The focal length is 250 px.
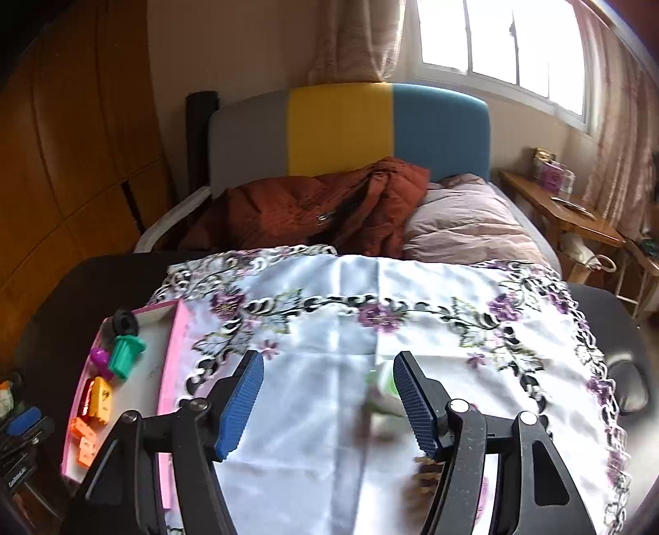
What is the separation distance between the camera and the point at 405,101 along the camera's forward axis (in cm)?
67.5

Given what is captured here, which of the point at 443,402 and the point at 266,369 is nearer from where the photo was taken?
the point at 443,402

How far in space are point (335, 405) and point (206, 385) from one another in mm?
161

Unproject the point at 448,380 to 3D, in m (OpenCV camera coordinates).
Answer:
(0.143, 0.111, 0.262)

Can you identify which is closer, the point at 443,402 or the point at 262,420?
the point at 443,402

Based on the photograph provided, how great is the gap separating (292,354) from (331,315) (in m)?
0.08

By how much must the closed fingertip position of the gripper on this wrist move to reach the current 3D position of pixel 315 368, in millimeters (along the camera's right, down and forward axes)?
(-16, 59, 158)

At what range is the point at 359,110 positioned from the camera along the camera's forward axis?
2.362ft

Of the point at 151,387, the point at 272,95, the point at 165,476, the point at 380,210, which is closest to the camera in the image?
the point at 165,476

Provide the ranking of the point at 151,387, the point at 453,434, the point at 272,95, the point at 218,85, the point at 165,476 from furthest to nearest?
1. the point at 218,85
2. the point at 272,95
3. the point at 151,387
4. the point at 165,476
5. the point at 453,434

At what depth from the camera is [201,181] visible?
1021mm

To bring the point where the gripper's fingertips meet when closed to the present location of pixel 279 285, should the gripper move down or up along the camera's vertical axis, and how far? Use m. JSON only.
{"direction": "up", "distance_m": 0.039}

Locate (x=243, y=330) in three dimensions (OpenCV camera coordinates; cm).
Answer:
(-11.6, 5.9, 33.4)

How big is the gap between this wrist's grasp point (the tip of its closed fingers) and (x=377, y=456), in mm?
157

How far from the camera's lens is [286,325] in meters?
0.33

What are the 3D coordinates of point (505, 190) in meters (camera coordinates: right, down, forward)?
(0.846, -0.465, 0.924)

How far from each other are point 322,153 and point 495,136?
33.54 inches

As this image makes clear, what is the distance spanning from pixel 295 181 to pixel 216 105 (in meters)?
0.67

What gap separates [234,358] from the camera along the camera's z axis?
0.29 meters

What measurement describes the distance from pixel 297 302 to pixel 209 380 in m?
0.17

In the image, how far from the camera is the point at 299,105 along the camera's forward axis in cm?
74.8

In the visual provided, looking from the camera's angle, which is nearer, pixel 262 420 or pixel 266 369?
pixel 262 420

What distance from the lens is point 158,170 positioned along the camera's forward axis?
3.636ft

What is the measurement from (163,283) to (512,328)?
626 millimetres

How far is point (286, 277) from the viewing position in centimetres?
41.1

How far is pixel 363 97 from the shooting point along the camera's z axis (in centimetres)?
69.8

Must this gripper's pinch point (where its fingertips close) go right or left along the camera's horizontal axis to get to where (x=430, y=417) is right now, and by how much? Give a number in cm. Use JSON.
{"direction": "right", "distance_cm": 3.2}
